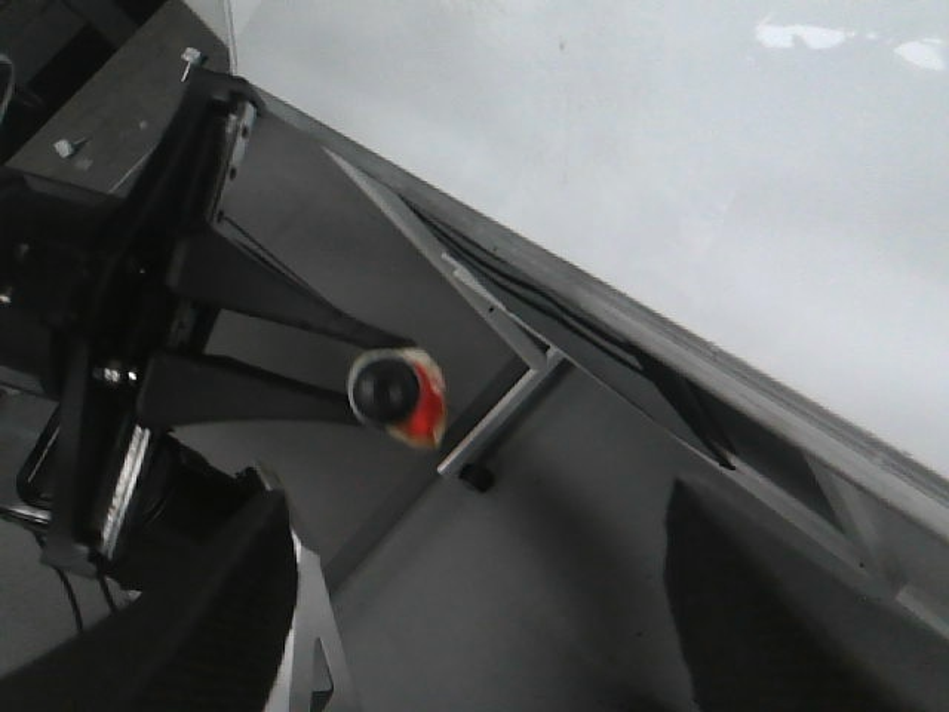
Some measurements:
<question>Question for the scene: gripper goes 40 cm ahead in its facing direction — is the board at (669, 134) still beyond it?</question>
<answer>no</answer>
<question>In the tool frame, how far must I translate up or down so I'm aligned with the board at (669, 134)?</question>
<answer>Shift 4.5 cm up.</answer>
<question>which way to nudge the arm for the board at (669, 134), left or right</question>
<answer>Right, I think.</answer>
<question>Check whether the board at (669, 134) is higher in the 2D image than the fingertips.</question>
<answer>Yes.</answer>
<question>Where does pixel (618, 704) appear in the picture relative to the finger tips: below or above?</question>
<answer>In the picture, pixel (618, 704) is below the finger tips.</answer>
